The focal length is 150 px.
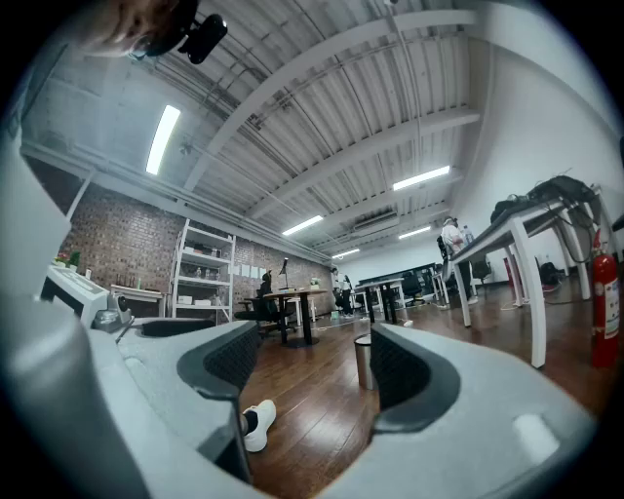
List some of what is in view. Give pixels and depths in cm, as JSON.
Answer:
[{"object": "wastebasket", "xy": [364, 362], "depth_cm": 70.3}]

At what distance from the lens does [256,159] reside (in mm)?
2275

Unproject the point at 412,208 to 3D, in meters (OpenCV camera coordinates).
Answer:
(3.264, -1.395, 4.229)

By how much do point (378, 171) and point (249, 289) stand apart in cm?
406.8

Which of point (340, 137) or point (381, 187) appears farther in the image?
point (381, 187)

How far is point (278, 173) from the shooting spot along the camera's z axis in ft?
8.772

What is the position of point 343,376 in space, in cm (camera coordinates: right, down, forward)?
(20.8, 89.1, 83.5)

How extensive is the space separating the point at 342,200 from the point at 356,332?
306.4 cm

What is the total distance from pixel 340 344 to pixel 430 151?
3.907 metres

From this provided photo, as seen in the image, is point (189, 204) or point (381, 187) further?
point (381, 187)

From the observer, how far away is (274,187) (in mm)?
3001

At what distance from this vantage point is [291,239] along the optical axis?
15.263 feet

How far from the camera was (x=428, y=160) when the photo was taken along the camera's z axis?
2.451 meters

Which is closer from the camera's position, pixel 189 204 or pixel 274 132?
pixel 274 132

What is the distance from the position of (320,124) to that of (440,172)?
232.6cm

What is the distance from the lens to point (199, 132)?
1497mm

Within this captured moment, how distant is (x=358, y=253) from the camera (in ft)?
19.292

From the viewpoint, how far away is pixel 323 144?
2.200 m
